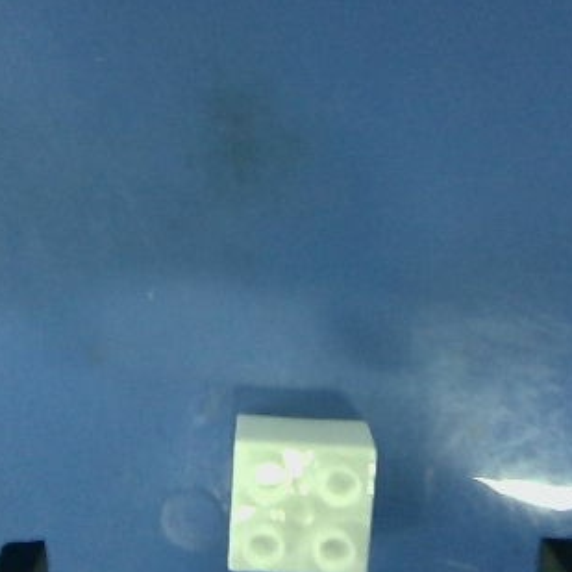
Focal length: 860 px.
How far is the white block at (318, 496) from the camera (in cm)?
22.4
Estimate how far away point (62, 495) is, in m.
0.258
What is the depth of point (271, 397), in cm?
25.0
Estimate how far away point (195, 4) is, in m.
0.235
